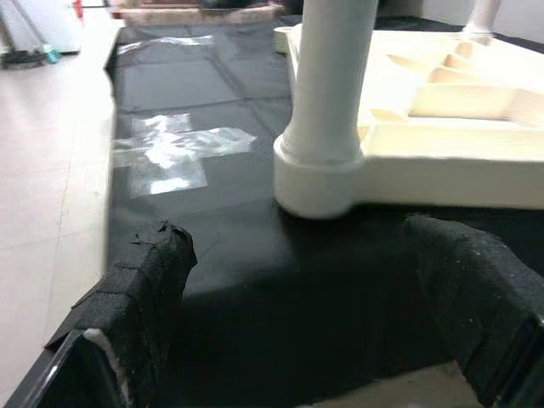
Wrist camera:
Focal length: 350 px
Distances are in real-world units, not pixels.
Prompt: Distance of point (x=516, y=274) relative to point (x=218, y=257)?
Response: 154 millimetres

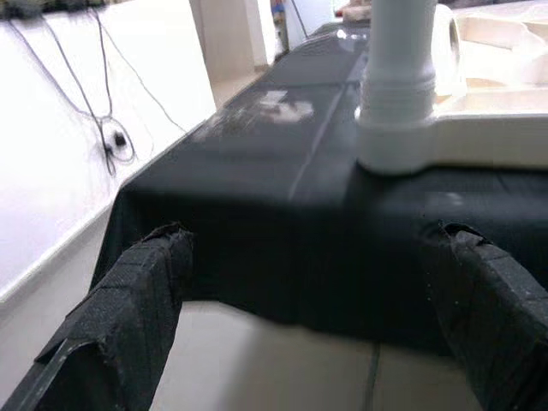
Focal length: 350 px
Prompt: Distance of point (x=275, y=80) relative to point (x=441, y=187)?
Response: 332 millimetres

